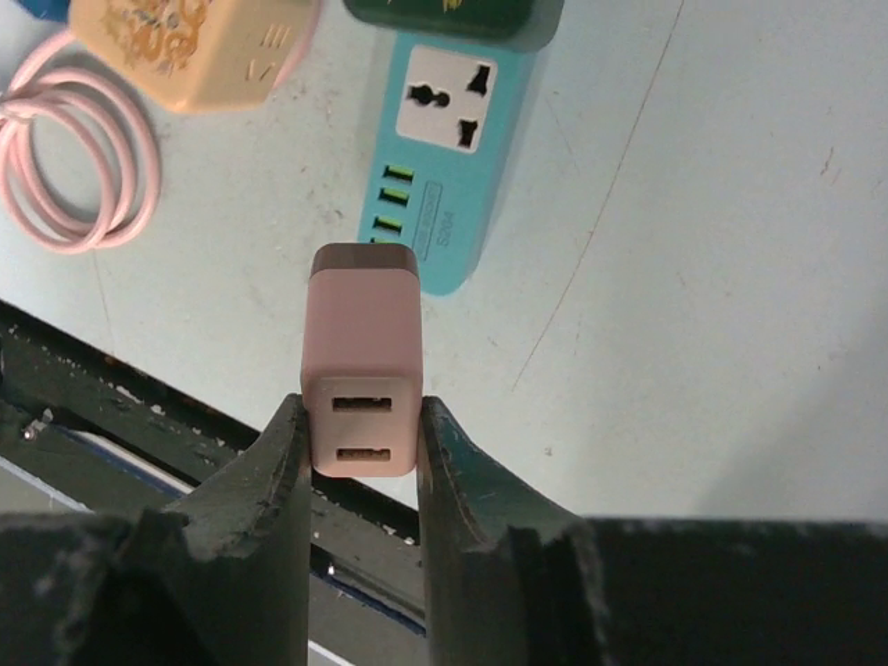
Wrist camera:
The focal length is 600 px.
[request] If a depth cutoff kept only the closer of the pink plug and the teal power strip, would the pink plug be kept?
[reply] Yes
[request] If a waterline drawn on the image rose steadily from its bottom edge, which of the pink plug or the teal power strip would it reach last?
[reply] The teal power strip
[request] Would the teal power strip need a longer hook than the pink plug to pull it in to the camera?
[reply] Yes
